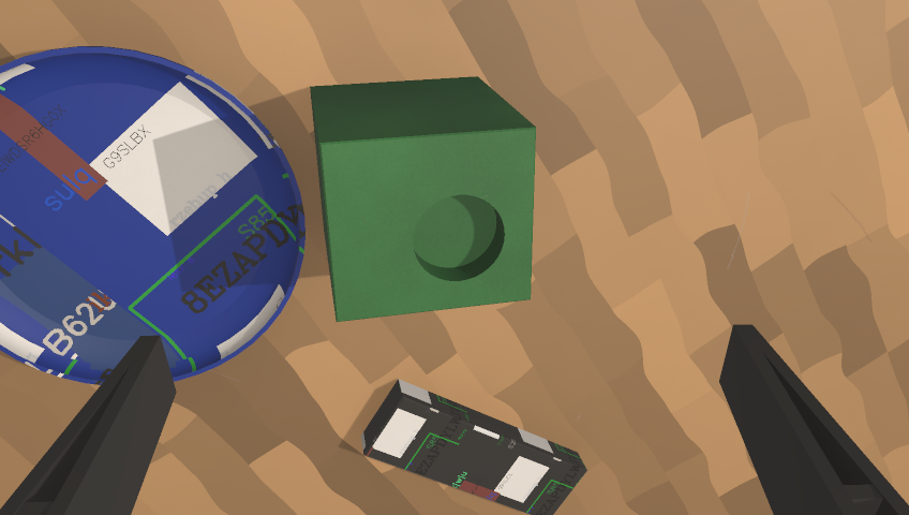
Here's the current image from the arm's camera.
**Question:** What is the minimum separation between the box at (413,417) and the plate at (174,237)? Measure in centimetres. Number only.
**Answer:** 6.8

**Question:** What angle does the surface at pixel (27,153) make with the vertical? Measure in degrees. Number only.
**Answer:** 90

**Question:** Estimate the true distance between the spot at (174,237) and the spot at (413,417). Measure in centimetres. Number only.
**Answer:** 13.0

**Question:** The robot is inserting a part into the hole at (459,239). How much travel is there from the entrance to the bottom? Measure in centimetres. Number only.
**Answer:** 1.0

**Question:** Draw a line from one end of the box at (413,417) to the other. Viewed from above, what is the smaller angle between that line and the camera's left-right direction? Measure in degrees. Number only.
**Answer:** 32

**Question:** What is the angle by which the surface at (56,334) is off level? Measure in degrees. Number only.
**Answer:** 25

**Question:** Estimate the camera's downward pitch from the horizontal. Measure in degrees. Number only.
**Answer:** 62

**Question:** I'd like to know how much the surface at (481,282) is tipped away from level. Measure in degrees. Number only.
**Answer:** 0

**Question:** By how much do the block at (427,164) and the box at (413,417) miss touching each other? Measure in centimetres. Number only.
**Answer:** 7.7

